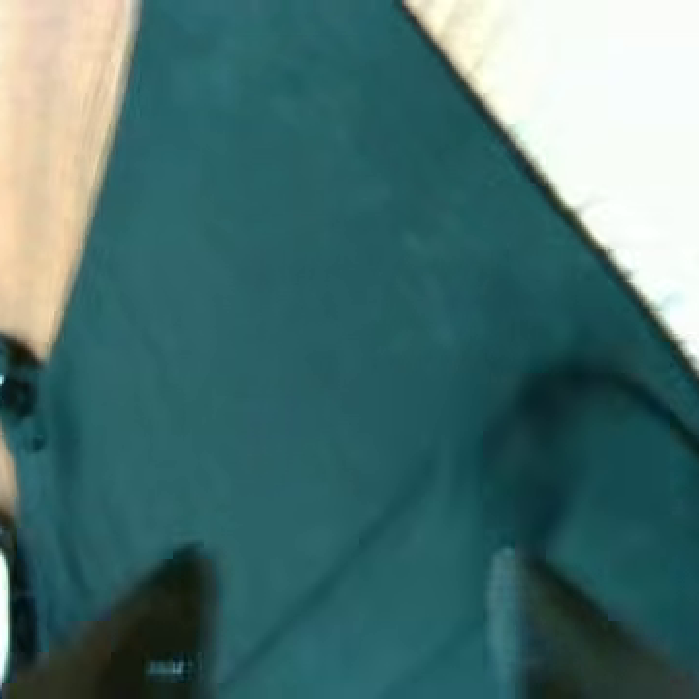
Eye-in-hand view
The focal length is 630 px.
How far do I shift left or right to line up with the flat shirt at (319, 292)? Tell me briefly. Around 0.013 meters left.
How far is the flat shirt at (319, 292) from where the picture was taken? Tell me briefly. Close to 0.219 meters.
